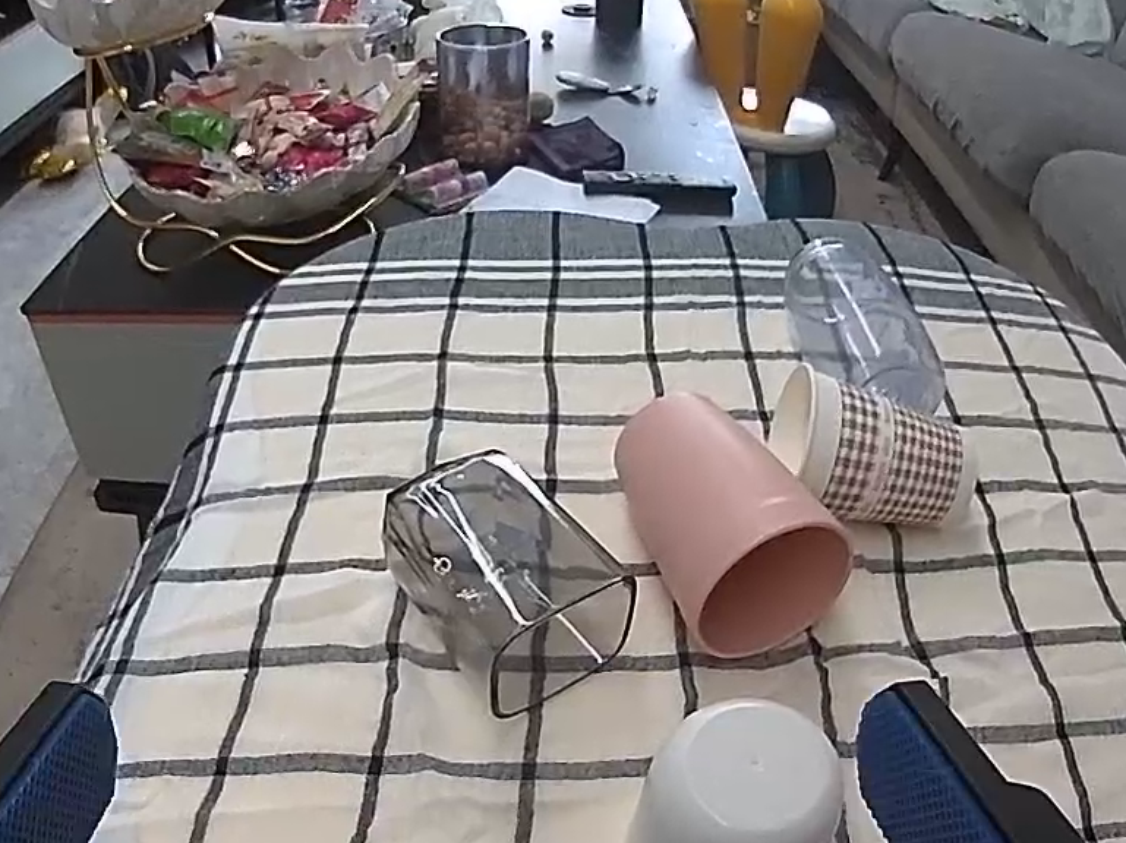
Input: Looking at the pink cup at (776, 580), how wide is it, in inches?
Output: Around 2.6 in, I'd say.
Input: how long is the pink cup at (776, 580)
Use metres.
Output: It comes to about 0.120 m.
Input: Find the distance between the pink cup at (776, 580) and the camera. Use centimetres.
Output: I'd say 36.3 cm.
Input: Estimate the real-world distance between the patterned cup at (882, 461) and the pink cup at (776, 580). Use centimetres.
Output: Just about 7.4 cm.
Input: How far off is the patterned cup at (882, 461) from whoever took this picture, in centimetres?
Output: Looks like 37.5 cm.
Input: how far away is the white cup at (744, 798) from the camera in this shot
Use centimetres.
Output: 24.1 cm, roughly.
